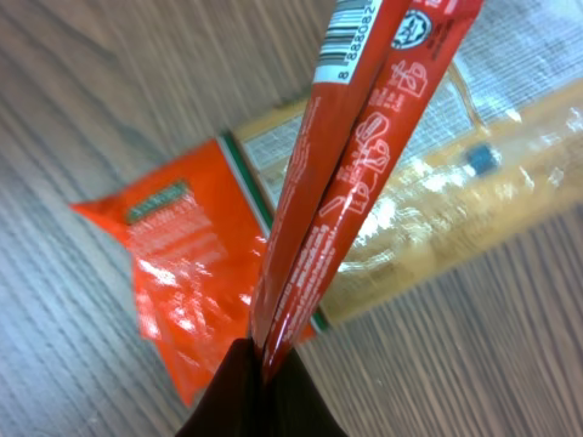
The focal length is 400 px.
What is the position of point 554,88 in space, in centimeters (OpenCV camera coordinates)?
(8.9, -4.4, 13.7)

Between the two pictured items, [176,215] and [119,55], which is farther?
[119,55]

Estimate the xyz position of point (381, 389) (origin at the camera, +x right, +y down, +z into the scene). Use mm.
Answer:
(39, 75, 175)

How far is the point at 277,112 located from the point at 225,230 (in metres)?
0.046

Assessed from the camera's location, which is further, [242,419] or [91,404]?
[91,404]

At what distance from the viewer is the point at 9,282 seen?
6.36 inches

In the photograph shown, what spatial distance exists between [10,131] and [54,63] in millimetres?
34

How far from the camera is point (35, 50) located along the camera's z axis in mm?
156

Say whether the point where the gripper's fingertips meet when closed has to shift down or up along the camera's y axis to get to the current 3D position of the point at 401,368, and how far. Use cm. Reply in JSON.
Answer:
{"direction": "down", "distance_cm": 3.1}

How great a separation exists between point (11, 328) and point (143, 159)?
94 mm

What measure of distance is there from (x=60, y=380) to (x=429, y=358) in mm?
162

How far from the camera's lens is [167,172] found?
139 mm

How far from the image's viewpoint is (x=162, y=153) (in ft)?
0.531

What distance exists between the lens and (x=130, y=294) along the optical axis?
165mm

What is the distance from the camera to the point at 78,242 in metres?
0.162

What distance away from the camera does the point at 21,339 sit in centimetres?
16.3

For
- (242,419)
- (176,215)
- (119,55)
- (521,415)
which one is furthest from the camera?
(521,415)

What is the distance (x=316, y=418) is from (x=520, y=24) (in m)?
0.144

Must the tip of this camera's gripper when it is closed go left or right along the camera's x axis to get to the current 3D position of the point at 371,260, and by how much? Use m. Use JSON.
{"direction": "right", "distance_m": 0.033}

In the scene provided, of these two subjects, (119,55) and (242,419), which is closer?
(242,419)

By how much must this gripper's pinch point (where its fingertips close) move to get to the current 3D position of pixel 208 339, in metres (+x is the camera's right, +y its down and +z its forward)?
(-0.023, 0.008, 0.041)

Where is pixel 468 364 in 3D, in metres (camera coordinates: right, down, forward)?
(0.077, 0.064, 0.176)

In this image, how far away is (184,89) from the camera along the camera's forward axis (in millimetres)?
160

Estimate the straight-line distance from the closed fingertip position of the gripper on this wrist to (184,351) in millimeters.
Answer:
58

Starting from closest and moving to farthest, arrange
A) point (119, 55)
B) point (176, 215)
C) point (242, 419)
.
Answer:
point (242, 419) → point (176, 215) → point (119, 55)

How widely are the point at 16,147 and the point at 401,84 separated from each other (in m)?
0.162

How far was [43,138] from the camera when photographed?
0.521 ft
